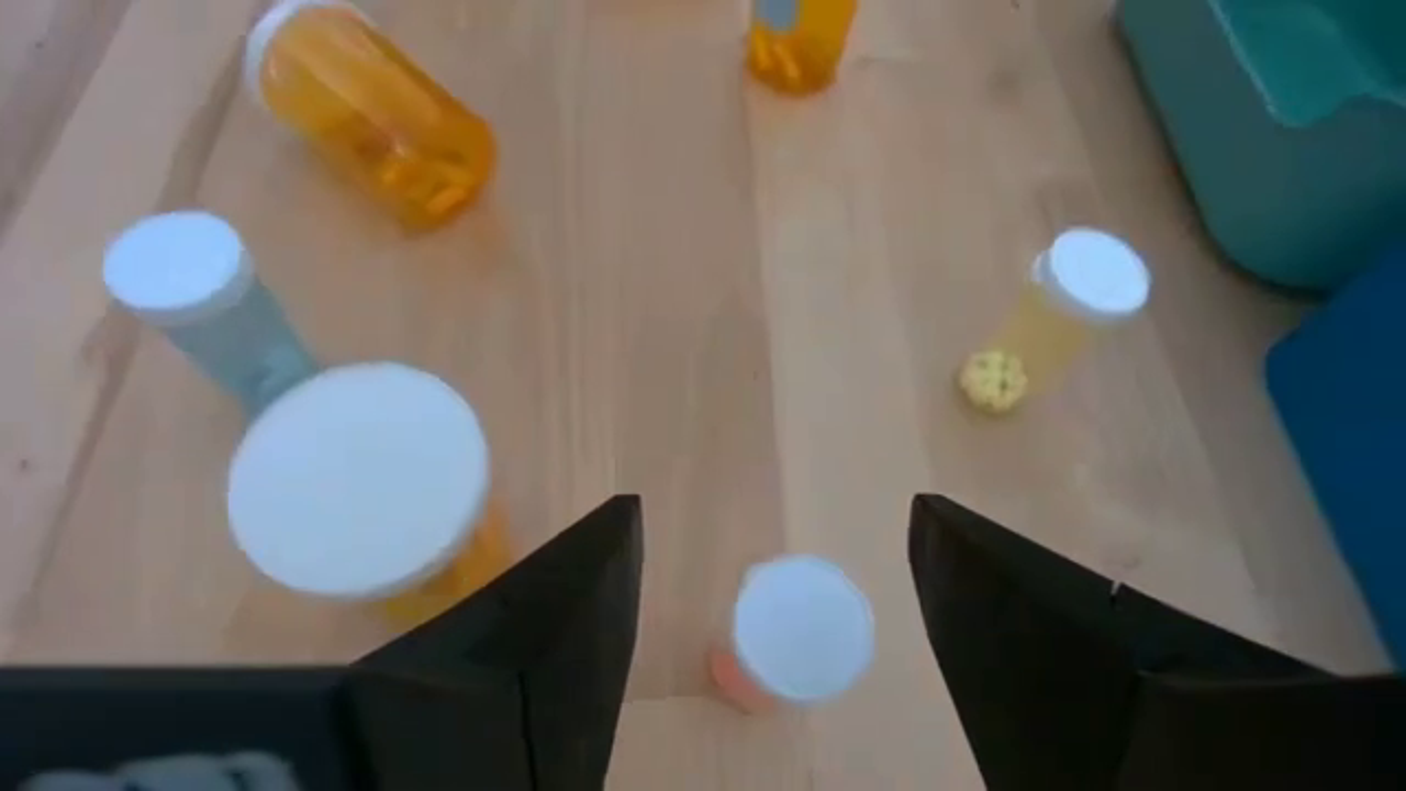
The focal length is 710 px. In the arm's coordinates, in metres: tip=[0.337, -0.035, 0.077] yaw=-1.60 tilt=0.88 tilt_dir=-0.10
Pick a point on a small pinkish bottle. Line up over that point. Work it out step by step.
Small pinkish bottle: at (796, 629)
Where the gripper would land: (748, 569)
Offset right in the picture: about 0.008 m
Offset up in the picture: about -0.011 m
Picture right, in the arm's axes = (cos(yaw), sin(yaw)) = (cos(-1.60), sin(-1.60)) = (-0.029, -1.000)
Picture up, in the arm's axes = (-sin(yaw), cos(yaw)) = (1.000, -0.029)
Move = offset right * picture right + offset up * picture up = 0.008 * (-0.029, -1.000) + (-0.011) * (1.000, -0.029) = (-0.011, -0.008) m
New position = tip + move = (0.337, -0.035) + (-0.011, -0.008) = (0.326, -0.043) m
Distance to move = sqrt((-0.011)^2 + (-0.008)^2) = 0.014 m
Lined up already (within 0.02 m)? 0.014 < 0.02, so yes
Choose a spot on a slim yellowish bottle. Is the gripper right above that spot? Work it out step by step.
Slim yellowish bottle: at (1059, 313)
Where the gripper would land: (748, 569)
Offset right in the picture: about 0.082 m
Offset up in the picture: about 0.069 m
Picture right, in the arm's axes = (cos(yaw), sin(yaw)) = (cos(-1.60), sin(-1.60)) = (-0.029, -1.000)
Picture up, in the arm's axes = (-sin(yaw), cos(yaw)) = (1.000, -0.029)
Move = offset right * picture right + offset up * picture up = 0.082 * (-0.029, -1.000) + 0.069 * (1.000, -0.029) = (0.067, -0.084) m
New position = tip + move = (0.337, -0.035) + (0.067, -0.084) = (0.404, -0.119) m
Distance to move = sqrt(0.067^2 + (-0.084)^2) = 0.107 m
Lined up (within 0.02 m)? 0.107 >= 0.02, so no
